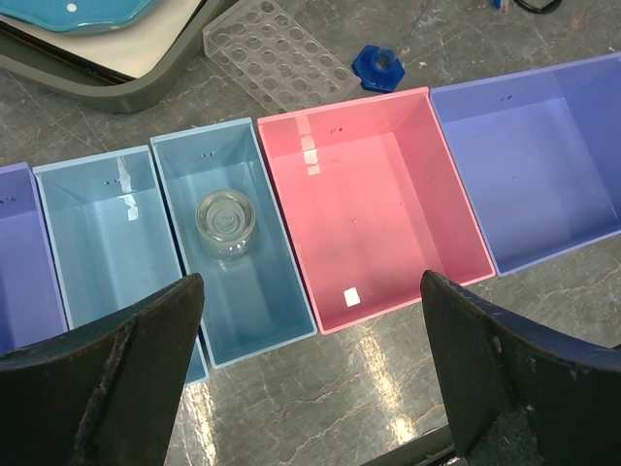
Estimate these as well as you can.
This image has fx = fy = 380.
1. distance from fingertips to the pink bin near (375, 208)? Use a full sentence.
Measured at the fingertips, my distance to the pink bin near (375, 208) is 23.0 centimeters.
2. How far must the jaws travel forward to reach the level of the purple bin near (31, 308)? Use a full sentence.
Ignoring sideways offset, the purple bin near (31, 308) is ahead of the fingertips along the approach axis by 6.4 centimeters.
3. Find the depth of the light blue bin near (257, 310). Use a full sentence.
From where the picture was taken, the light blue bin near (257, 310) is about 32.8 centimeters away.
4. The purple bin near (31, 308), left of the hand or right of it? Use a full sentence.
Relative to the gripper, the purple bin near (31, 308) is on the left.
5. how much do we shift the wrist sideways to center the fingers on the light blue bin near (257, 310)
Use a full sentence.
Lining my fingers up with the light blue bin near (257, 310) takes a sideways move of 4.8 centimeters to the left.
